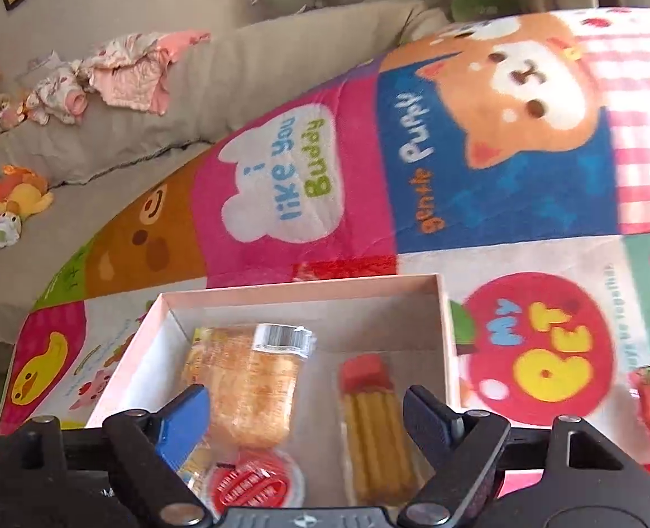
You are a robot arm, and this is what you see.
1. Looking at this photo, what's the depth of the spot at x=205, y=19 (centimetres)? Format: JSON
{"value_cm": 104}
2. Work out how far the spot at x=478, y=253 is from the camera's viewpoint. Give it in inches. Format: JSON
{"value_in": 13}
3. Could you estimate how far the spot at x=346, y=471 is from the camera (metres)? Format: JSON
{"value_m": 0.21}
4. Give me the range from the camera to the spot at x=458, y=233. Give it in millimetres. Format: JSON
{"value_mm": 334}
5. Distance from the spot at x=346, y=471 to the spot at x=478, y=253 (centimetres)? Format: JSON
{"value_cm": 20}
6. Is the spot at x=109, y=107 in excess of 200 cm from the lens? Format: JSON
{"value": false}
